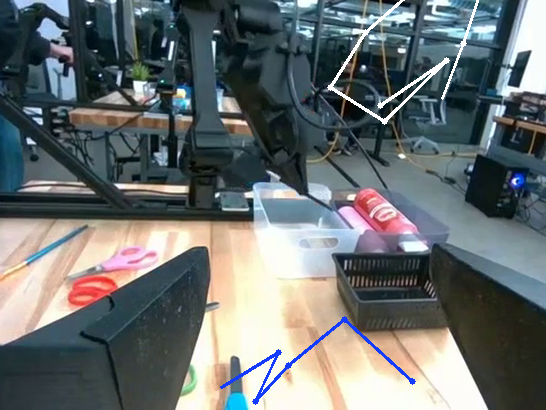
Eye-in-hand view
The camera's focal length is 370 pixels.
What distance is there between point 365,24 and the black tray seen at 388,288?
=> The estimated distance from the black tray seen at 388,288 to point 365,24 is 14.5 ft.
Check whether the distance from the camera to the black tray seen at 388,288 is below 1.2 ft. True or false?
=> false
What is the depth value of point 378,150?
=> Point 378,150 lies at roughly 16.2 ft from the camera.
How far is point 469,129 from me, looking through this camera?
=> Point 469,129 is at a depth of 16.6 ft.
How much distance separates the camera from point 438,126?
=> The distance between the lens and point 438,126 is 16.5 ft.
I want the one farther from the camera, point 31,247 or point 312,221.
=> Of point 31,247 and point 312,221, the one sitting further away is point 312,221.
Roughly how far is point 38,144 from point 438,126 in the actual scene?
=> The distance separating point 38,144 and point 438,126 is roughly 17.3 ft.
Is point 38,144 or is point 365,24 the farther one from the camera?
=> Of point 38,144 and point 365,24, the camera is farther from point 365,24.
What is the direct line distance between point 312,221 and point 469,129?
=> The distance from point 312,221 to point 469,129 is 17.2 ft.
